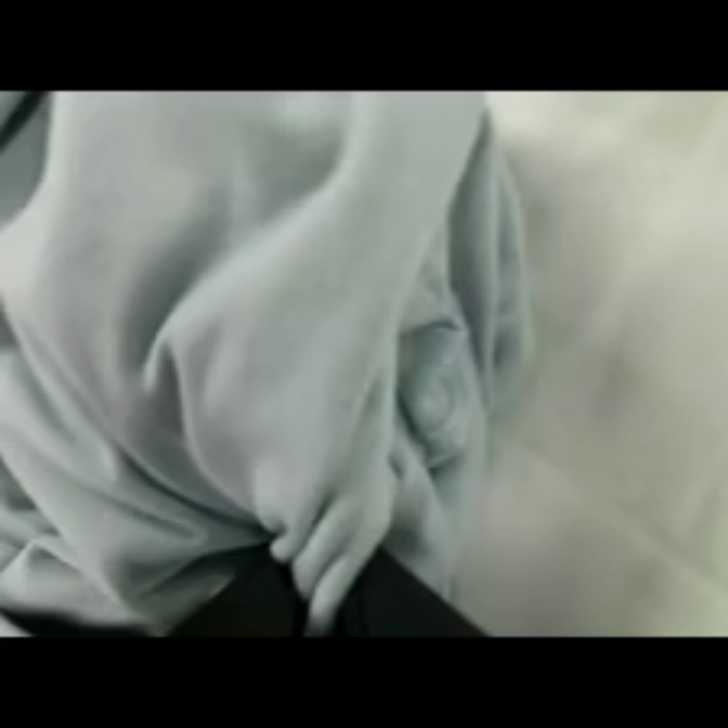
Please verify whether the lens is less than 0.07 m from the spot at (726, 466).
no

